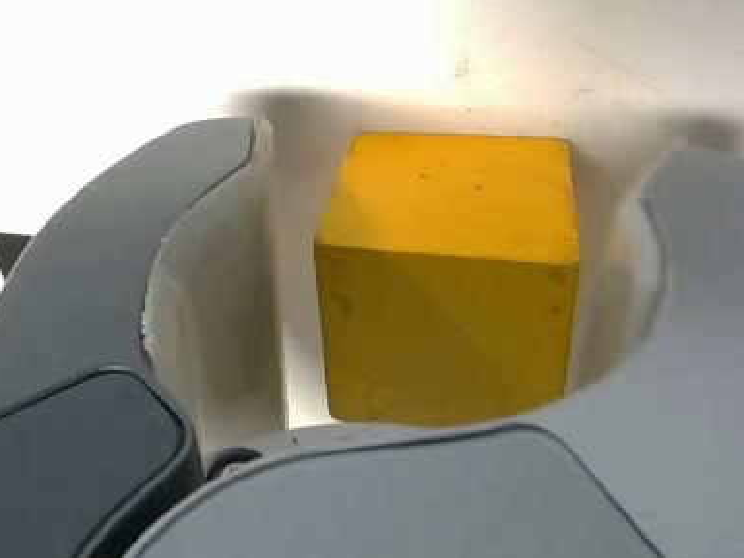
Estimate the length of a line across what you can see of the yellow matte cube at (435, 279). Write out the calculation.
Real size: about 3.8 cm
Edges: (318, 279), (576, 279)
Apparent size = 576 - 318 = 258 px
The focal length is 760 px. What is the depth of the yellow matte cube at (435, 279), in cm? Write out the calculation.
Depth = focal length * real size / apparent size = 760 * 3.8 / 258 = 11.2 cm
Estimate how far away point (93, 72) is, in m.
0.164
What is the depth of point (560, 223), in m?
0.116
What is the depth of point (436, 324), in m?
0.119
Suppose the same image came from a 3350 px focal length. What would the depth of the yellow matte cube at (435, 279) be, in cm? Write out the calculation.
Depth = focal length * real size / apparent size = 3350 * 3.8 / 258 = 49.3 cm
